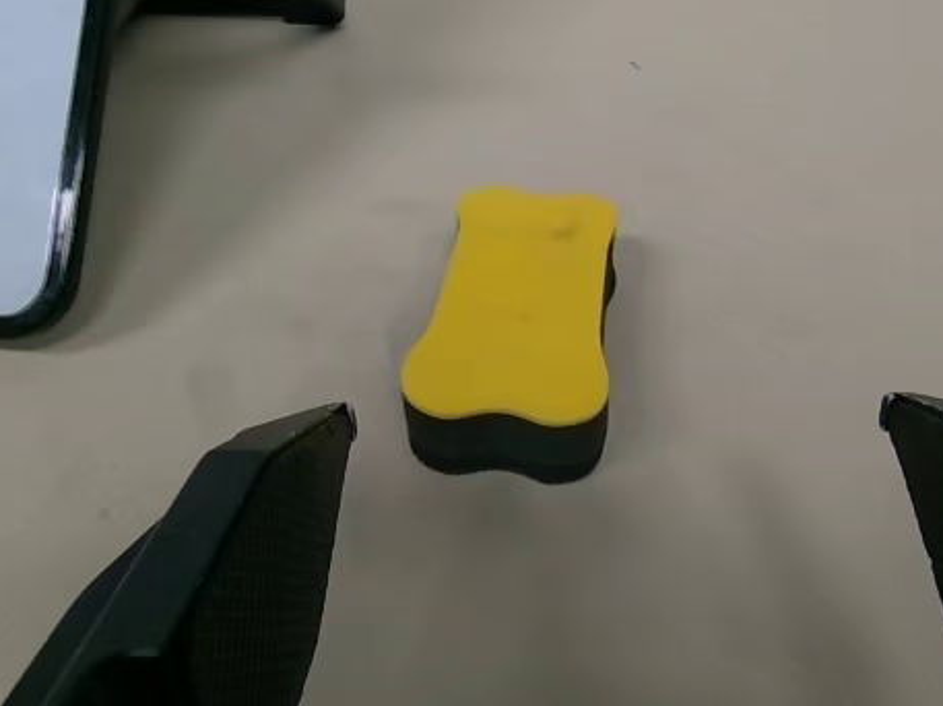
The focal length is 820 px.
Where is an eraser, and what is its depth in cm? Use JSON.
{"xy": [512, 329], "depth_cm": 14.8}
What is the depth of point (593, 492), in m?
0.148
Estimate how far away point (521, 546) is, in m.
0.141
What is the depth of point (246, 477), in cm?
7.3
